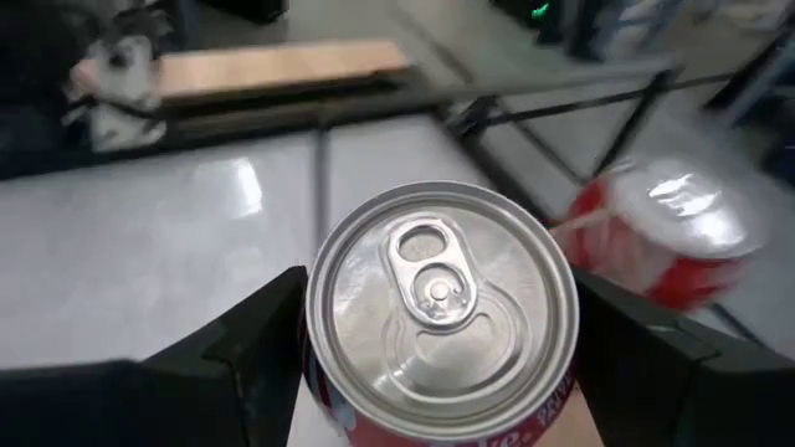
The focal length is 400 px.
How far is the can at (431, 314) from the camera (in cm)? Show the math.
True span ≈ 5.6 cm
Opposite edges: (306, 314), (578, 314)
Apparent span = 578 - 306 = 272 px
Depth = focal length * true span / apparent span = 400 * 5.6 / 272 = 8.2 cm
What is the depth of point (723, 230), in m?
0.149
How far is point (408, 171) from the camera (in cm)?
40.2
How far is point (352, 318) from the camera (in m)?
0.082
